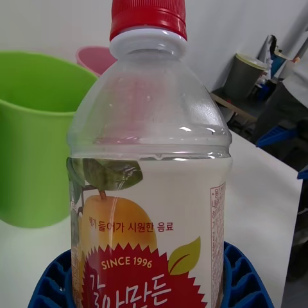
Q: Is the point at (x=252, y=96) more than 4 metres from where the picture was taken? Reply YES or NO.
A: NO
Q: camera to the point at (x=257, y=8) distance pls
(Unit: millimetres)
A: 1394 millimetres
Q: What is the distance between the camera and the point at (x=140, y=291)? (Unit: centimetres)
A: 7.4 centimetres
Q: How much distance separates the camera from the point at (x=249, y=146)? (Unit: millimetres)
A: 892 millimetres
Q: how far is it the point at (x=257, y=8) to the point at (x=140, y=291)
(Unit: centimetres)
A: 165.6 centimetres
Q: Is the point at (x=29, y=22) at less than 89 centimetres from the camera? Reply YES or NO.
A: YES
